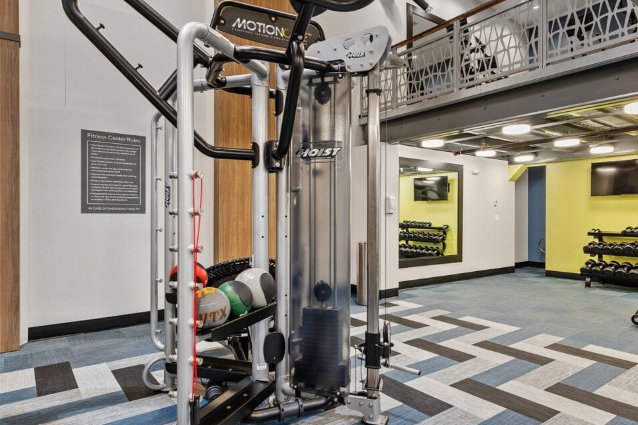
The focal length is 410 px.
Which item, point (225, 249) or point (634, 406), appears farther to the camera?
point (225, 249)

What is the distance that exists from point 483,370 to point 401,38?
707 centimetres

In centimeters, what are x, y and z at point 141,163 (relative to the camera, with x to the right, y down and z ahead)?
(-198, -55, 482)

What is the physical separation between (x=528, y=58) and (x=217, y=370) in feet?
14.6

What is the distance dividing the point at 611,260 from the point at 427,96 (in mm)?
4929

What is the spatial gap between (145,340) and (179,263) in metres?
2.83

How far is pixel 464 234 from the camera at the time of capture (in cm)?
780

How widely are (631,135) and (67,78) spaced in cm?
796

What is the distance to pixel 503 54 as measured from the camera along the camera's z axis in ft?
30.2

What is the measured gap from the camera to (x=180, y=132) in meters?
1.82

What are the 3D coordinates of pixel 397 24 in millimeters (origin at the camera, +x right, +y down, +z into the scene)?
(1579, -3718, 8076)

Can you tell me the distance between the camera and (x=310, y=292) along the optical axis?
2527 mm

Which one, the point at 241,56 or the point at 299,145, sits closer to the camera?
the point at 241,56

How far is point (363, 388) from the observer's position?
263 cm

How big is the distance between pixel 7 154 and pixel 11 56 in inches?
35.1

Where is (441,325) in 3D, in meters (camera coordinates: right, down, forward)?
(1.41, 1.30, 4.57)

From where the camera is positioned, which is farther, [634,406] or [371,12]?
[371,12]

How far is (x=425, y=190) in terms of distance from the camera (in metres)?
8.19

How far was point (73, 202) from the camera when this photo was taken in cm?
444

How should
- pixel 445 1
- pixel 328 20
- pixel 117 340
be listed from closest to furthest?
pixel 117 340 < pixel 328 20 < pixel 445 1

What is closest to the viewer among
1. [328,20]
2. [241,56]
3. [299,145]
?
[241,56]

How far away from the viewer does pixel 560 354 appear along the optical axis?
3.46m

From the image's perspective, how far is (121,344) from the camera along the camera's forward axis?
4069 mm
